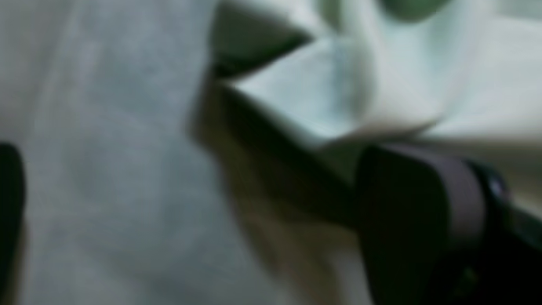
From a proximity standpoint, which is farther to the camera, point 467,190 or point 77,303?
point 77,303

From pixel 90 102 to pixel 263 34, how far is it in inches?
2.45

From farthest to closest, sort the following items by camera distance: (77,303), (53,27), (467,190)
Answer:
(53,27), (77,303), (467,190)

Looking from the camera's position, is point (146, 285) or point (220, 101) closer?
point (146, 285)

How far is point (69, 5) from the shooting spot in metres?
0.148

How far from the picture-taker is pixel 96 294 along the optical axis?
4.85 inches

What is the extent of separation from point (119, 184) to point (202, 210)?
29 mm

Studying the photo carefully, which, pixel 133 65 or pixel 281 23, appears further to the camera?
pixel 133 65

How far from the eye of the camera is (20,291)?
0.117 metres

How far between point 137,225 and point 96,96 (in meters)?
0.047

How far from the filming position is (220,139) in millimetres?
148

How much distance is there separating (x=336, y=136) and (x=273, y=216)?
4.0 cm

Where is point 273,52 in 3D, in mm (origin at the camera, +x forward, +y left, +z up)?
(129, 0, 29)

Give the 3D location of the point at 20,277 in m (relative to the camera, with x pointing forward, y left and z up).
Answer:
(0.118, 0.078, -0.038)

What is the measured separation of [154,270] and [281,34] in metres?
0.081

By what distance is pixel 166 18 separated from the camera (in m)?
0.156

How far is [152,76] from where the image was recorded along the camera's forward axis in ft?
0.487

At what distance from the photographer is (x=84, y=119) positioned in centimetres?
13.8

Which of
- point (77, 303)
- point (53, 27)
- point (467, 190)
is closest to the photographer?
point (467, 190)

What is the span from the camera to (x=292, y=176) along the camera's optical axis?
15.1 centimetres

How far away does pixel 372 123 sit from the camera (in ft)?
0.396

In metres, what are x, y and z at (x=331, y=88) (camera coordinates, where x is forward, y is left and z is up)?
(0.125, -0.016, 0.017)
